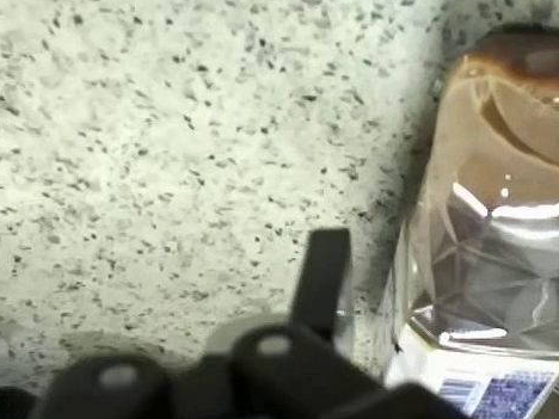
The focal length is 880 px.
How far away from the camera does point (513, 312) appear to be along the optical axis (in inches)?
9.10

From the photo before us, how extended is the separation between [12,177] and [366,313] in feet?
0.461

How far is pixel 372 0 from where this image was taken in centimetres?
22.8

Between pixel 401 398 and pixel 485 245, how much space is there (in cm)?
12.5

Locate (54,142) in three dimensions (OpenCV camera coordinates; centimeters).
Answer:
(-6.8, -2.1, 28.6)

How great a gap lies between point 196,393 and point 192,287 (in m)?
0.231

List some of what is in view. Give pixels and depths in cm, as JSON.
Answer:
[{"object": "counter", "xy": [22, 44], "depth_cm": 25.5}]

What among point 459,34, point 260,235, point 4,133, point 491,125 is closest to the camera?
point 491,125

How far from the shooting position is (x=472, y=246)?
21.8 centimetres

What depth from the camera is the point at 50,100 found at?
0.891ft

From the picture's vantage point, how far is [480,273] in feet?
0.732

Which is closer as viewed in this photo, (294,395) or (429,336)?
(294,395)

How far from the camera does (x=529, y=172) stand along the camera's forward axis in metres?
0.200

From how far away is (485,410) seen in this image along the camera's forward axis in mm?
277

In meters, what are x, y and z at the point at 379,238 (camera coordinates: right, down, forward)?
(0.036, 0.010, 0.312)

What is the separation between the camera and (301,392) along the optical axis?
0.107m

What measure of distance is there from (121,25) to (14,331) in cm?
18.3

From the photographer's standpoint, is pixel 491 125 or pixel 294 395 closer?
pixel 294 395
